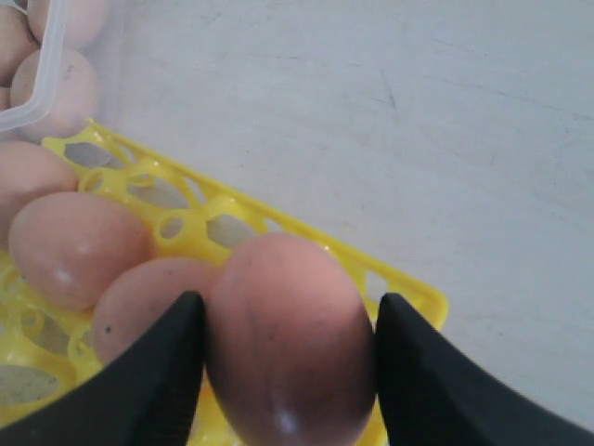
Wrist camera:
- the smooth pinkish-brown egg @ (287,269) distance from viewpoint: 11cm
- depth of the surface at (14,370): 21cm
- further back: the surface at (186,222) or the surface at (342,23): The surface at (342,23)
- depth at the surface at (238,261): 12cm
